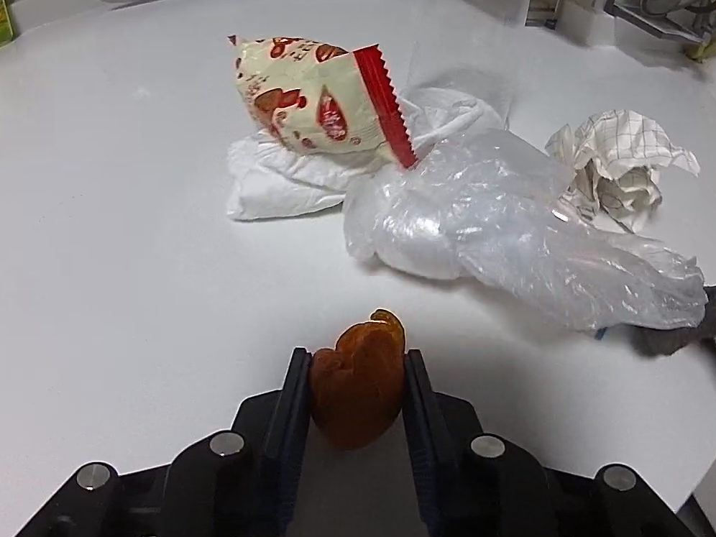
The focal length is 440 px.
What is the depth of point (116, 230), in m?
0.170
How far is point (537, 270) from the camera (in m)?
0.127
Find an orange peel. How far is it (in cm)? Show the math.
Position in the image: (356, 387)
Opposite edges: (308, 380), (404, 380)
Span in pixels = 404 - 308 = 96 px
Real span ≈ 2.4 cm
Distance from the camera = focal length * real span / span in pixels = 440 * 2.4 / 96 = 11.0 cm
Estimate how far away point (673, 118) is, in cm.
30.9
